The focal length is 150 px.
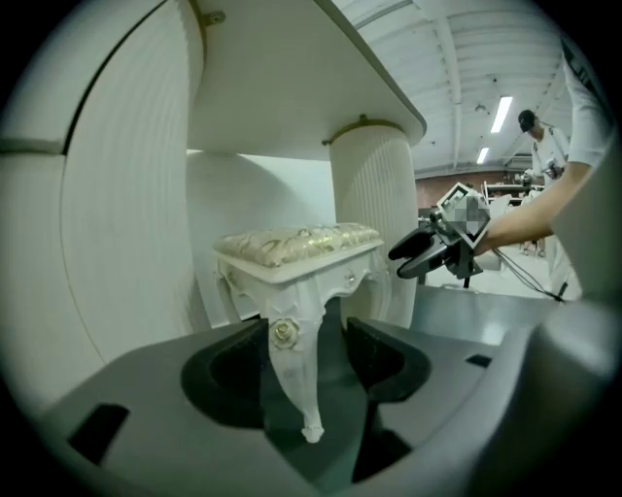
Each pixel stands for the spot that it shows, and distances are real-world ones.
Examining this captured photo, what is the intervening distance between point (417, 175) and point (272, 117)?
6.594m

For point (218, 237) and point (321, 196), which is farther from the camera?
point (321, 196)

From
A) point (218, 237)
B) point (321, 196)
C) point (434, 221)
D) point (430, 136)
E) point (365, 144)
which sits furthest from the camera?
point (430, 136)

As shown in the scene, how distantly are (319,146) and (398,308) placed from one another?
0.606 m

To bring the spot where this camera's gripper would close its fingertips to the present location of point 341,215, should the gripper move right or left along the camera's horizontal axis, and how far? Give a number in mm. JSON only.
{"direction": "right", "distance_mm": 87}

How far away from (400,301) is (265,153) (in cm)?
69.1

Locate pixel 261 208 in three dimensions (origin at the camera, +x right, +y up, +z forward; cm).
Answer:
(-19.3, 15.9, 55.1)

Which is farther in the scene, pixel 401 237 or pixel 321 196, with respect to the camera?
pixel 321 196

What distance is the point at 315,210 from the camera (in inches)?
29.02

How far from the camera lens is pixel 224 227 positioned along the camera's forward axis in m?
0.460

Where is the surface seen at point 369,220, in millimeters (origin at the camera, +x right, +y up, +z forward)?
(160, 75, 377)

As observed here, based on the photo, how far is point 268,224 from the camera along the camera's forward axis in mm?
576

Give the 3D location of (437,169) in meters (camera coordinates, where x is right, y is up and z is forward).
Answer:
(4.719, 2.942, 4.028)

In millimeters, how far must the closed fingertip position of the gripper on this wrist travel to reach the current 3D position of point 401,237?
353

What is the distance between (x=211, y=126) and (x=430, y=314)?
104.5 cm

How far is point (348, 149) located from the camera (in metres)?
0.364

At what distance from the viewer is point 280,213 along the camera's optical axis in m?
0.607

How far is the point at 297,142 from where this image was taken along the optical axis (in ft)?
1.437

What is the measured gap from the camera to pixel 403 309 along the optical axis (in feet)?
1.239

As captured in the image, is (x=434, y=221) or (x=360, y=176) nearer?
(x=434, y=221)

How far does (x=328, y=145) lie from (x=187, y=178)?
19.37 inches

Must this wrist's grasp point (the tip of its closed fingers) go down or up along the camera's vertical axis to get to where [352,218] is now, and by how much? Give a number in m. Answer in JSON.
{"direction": "up", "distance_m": 0.138}

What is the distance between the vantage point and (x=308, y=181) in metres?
0.699

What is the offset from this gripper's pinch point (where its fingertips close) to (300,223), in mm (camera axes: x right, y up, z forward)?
(-55, 169, 570)

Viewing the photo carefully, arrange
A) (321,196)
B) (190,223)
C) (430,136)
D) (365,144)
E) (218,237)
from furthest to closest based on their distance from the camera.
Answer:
(430,136) > (321,196) > (218,237) > (190,223) > (365,144)

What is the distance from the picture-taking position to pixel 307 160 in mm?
685

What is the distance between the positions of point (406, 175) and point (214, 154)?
62.4 cm
